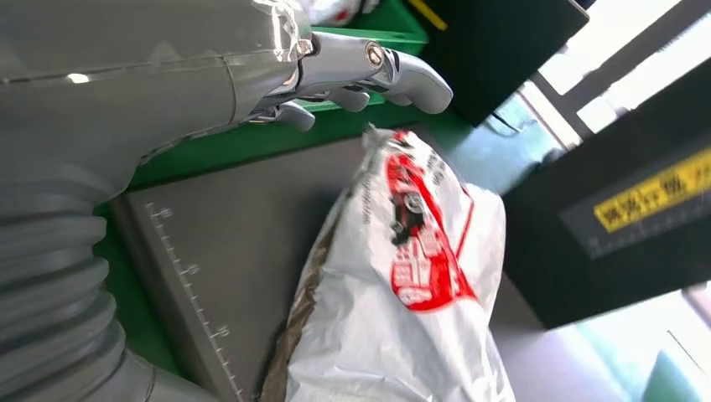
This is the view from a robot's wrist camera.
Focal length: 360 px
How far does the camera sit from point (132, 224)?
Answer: Around 246 mm.
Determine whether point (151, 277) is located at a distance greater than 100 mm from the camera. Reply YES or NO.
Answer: YES
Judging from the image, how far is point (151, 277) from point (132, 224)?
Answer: 41 mm or so.
